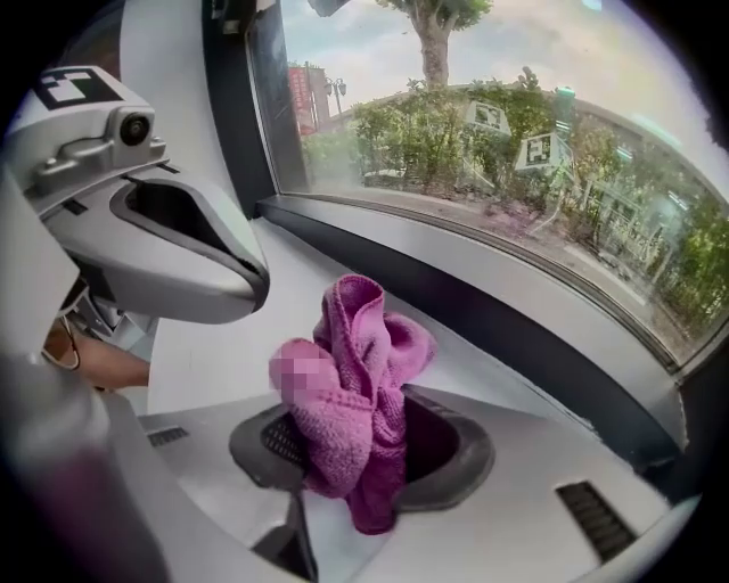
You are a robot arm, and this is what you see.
Determine the distance from the spot at (x=279, y=333) to the bunched purple cloth located at (x=354, y=388). Give it in cm. Digits only.
12.0
Determine the distance from the spot at (x=251, y=200) to the spot at (x=395, y=204). Give it in cm. Digits only.
48.7
Determine the distance from the spot at (x=352, y=321) to the spot at (x=437, y=313). Give it in cm. Digits only.
8.3
